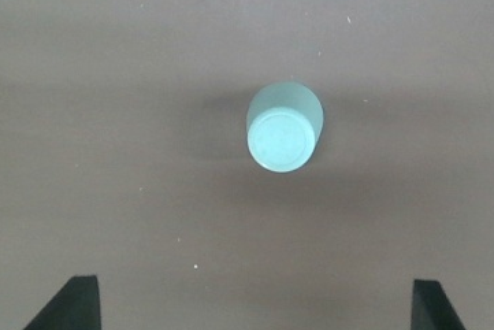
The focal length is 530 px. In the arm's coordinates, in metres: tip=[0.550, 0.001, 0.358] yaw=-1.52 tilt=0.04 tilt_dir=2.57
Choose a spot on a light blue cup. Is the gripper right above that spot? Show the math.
Light blue cup: at (285, 114)
Where the gripper would land: (288, 121)
Gap right in the picture ≈ -0.002 m
Gap up in the picture ≈ 0.006 m
Picture right, in the arm's axes = (cos(yaw), sin(yaw)) = (cos(-1.52), sin(-1.52)) = (0.051, -0.999)
Picture up, in the arm's axes = (-sin(yaw), cos(yaw)) = (0.999, 0.051)
Move = gap right · picture right + gap up · picture up = -0.002 · (0.051, -0.999) + 0.006 · (0.999, 0.051) = (0.006, 0.002) m
Goal = tip + move = (0.550, 0.001) + (0.006, 0.002) = (0.556, 0.003) m
Distance to move = √(0.006² + 0.002²) = 0.006 m
Lined up (within 0.02 m)? 0.006 < 0.02, so yes
